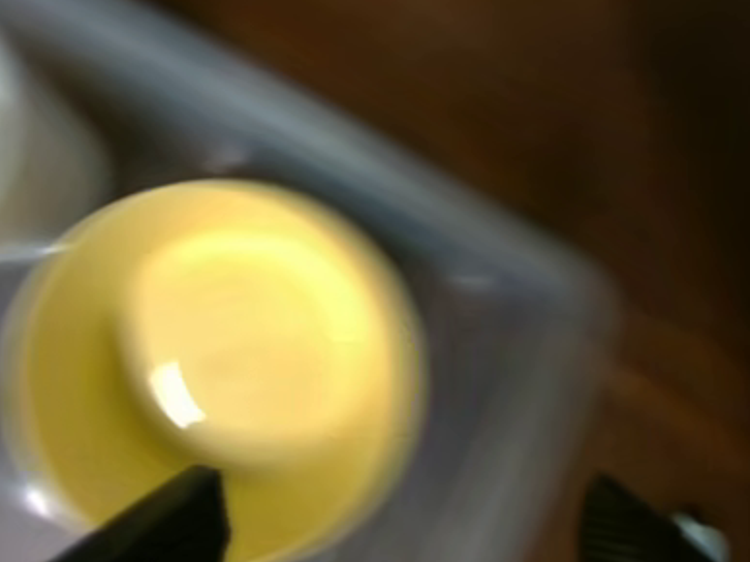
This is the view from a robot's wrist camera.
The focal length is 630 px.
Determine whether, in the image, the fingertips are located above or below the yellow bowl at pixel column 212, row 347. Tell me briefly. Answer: The fingertips appear below the yellow bowl at pixel column 212, row 347 in the image.
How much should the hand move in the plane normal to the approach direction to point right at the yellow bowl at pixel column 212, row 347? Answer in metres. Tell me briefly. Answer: It's 0.066 m left and 0.042 m down.
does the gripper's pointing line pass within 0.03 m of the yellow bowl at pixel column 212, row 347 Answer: No
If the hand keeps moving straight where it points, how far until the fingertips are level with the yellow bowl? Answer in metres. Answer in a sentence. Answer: Projected onto the approach axis, the distance from the fingertips to the yellow bowl comes to 0.126 m.
